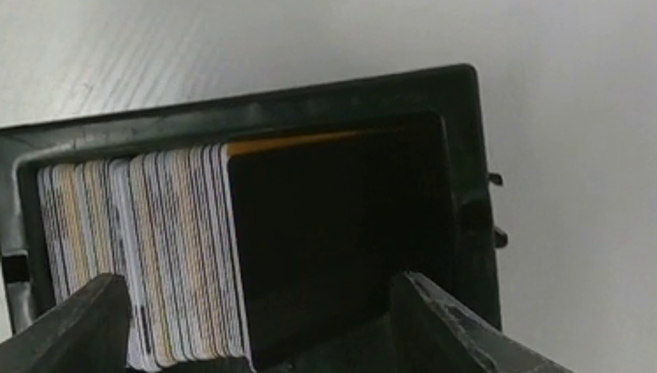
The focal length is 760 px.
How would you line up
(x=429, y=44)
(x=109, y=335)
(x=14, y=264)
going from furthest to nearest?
(x=429, y=44)
(x=14, y=264)
(x=109, y=335)

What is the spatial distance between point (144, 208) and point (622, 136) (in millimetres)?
157

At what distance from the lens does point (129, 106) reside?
25.6 centimetres

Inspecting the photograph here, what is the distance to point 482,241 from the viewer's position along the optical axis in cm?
19.0

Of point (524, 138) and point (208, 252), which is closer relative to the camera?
point (208, 252)

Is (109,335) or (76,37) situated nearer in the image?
(109,335)

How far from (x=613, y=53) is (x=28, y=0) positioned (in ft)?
0.64

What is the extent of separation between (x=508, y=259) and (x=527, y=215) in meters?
0.02

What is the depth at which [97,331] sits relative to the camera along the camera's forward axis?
11.6cm

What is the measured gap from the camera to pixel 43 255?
18.5cm

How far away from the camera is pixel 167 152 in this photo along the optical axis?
184 mm

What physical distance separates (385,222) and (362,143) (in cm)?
2.1

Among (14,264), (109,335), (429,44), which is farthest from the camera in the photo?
(429,44)

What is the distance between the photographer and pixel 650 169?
0.26 metres

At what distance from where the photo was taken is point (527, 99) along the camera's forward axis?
25.3 cm

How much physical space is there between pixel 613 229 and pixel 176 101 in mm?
151

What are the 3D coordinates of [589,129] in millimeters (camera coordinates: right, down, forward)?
(84, -18, 254)

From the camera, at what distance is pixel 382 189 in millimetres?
194

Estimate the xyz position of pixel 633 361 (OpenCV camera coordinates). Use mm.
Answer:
(101, 59, 261)

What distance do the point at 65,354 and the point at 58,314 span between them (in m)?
0.02

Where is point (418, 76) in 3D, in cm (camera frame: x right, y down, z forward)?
(2.1, -2.6, 18.4)

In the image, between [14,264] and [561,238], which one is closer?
[14,264]

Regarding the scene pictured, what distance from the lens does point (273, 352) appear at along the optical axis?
0.19 meters
